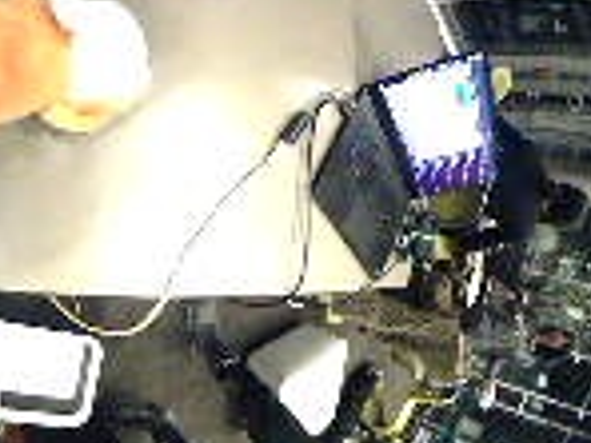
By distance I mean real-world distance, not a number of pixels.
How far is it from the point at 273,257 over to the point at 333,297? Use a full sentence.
The estimated distance from the point at 333,297 to the point at 273,257 is 1.299 m.
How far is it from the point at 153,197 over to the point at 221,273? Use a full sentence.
The estimated distance from the point at 221,273 to the point at 153,197 is 0.134 m.
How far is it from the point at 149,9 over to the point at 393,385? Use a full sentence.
The estimated distance from the point at 393,385 to the point at 149,9 is 3.877 m.
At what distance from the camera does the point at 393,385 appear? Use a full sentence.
The photo places the point at 393,385 at a depth of 3.222 m.
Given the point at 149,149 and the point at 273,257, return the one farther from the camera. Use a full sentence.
Between the point at 149,149 and the point at 273,257, the more distant from the lens is the point at 273,257.
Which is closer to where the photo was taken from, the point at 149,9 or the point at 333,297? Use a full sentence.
Between the point at 149,9 and the point at 333,297, the lens is nearest to the point at 149,9.
